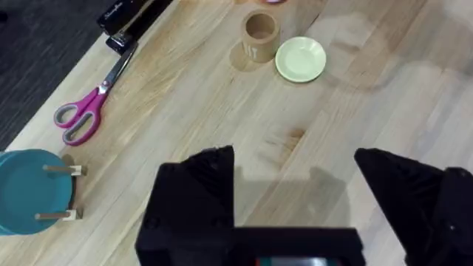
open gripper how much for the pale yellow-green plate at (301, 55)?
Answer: Maybe 79 mm.
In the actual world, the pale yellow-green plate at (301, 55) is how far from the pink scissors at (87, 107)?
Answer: Best guess: 364 mm.
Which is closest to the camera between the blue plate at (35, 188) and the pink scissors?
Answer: The nearer one is the blue plate.
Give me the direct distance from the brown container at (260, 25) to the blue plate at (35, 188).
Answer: Close to 404 mm.
